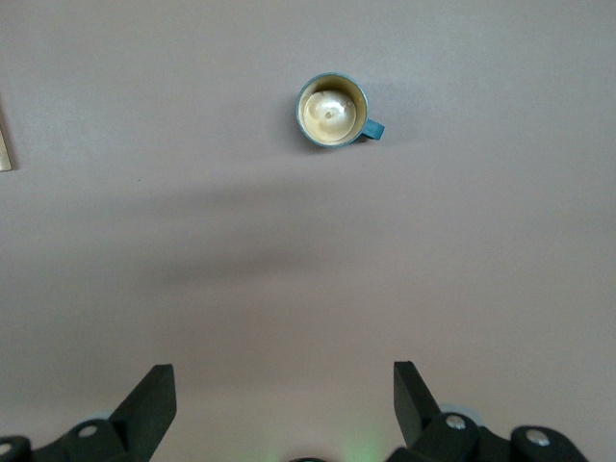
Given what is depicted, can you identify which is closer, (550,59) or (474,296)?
(550,59)

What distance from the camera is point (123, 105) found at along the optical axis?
51.8cm

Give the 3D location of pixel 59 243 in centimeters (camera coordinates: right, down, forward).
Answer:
(-38.9, 1.6, 57.2)

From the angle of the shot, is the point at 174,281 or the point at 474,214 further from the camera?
the point at 174,281

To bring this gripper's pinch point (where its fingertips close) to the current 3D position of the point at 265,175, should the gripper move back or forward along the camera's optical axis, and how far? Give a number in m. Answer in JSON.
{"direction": "forward", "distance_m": 0.372}

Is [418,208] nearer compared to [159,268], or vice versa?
[418,208]

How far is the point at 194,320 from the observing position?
0.597 meters

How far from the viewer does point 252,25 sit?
486mm

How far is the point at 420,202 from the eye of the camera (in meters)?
0.537

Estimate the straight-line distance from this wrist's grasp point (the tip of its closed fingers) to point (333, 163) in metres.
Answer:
0.399

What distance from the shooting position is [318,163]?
52.9cm

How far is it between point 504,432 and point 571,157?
46.2 cm

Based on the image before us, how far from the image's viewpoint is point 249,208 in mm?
548

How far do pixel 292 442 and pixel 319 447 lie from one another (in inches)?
1.90

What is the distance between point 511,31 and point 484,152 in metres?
0.155

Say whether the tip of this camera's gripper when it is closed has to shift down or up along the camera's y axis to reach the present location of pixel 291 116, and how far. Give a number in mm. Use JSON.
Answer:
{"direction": "up", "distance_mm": 219}

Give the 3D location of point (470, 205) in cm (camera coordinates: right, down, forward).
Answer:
(23.0, -3.9, 53.5)

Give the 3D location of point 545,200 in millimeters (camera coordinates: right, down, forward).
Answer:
(337, -46, 530)

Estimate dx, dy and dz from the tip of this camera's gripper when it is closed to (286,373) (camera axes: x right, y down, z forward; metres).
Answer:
(-0.029, 0.175, 0.452)

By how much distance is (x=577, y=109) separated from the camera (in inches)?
19.57

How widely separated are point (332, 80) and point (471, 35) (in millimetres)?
193

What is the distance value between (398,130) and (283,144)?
0.161 metres

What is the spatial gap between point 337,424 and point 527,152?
527 mm

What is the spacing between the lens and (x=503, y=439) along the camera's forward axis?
0.104 metres

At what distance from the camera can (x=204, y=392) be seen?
63.1 cm
